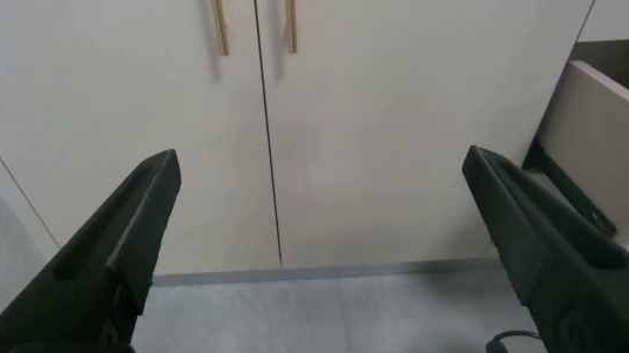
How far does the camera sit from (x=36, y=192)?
0.538 metres

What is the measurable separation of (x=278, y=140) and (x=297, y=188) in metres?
0.092

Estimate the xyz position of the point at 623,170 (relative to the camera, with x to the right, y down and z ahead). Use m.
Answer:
(0.331, -0.006, 0.434)

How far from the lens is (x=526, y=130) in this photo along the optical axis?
1.800ft

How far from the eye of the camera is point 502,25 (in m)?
0.447

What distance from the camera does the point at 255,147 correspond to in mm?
525

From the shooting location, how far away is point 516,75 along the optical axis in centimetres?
49.1

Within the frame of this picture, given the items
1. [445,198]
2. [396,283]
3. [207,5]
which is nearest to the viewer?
[207,5]

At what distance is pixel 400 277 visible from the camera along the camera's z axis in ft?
2.711

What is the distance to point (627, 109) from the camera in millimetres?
425

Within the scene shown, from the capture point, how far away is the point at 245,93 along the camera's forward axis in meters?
0.470

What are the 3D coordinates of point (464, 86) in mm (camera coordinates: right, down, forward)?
(184, -112, 493)

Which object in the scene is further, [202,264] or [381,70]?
[202,264]

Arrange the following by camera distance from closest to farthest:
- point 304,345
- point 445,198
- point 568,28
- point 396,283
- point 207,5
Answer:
1. point 207,5
2. point 568,28
3. point 445,198
4. point 304,345
5. point 396,283

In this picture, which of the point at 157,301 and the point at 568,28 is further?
the point at 157,301

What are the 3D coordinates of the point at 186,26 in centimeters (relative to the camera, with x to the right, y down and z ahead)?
(-13.8, -16.0, 41.0)

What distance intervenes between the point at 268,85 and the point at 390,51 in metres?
0.147

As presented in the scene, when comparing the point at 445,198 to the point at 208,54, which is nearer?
the point at 208,54

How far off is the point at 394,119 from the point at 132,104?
0.330 metres

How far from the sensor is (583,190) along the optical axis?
495 mm

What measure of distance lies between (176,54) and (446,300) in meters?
0.673

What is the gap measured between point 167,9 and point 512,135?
466 mm
